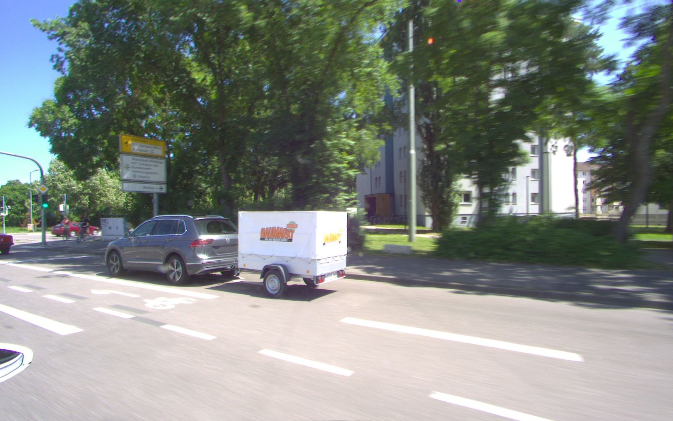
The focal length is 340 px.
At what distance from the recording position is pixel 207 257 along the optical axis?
7.77 meters

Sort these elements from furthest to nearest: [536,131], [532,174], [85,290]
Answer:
1. [532,174]
2. [536,131]
3. [85,290]

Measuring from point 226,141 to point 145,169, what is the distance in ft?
14.2

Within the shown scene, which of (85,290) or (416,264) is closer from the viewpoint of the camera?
(85,290)

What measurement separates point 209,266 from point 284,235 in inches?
84.1

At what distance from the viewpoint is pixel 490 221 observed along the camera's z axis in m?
11.4

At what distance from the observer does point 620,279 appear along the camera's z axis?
7.68 metres

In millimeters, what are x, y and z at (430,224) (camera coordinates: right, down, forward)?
(9267, 734, 34100)

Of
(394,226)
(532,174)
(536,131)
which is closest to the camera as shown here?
(536,131)

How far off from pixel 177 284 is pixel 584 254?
10.6 m

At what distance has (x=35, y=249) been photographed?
60.2 feet

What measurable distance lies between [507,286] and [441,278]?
148 centimetres

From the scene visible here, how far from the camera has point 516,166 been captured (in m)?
10.8

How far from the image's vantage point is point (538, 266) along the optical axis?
9.69 meters

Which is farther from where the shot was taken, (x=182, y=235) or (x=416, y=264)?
(x=416, y=264)

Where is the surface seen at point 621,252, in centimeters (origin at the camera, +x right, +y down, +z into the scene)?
(753, 90, 910)

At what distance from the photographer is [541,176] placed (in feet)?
130

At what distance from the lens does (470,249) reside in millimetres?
10784

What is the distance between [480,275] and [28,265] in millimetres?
14300

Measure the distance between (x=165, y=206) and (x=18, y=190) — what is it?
87.2 m

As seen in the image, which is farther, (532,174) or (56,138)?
(532,174)

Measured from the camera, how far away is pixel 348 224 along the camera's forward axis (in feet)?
23.0

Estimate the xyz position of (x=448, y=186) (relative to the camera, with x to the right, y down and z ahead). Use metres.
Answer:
(8.92, -2.36, 27.50)
